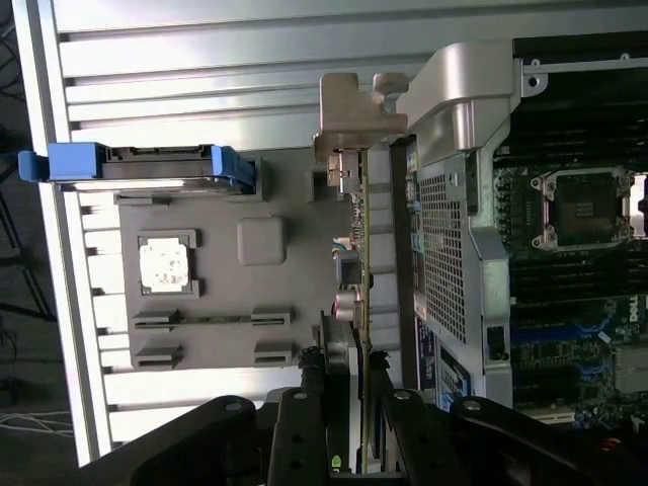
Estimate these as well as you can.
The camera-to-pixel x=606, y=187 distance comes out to 15 inches.
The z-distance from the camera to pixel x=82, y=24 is 14 inches.
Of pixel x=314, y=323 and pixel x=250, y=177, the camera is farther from pixel x=314, y=323.
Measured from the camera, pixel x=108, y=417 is 16 inches away.
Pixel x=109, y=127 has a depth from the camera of 15 inches.
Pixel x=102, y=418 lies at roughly 16 inches from the camera.
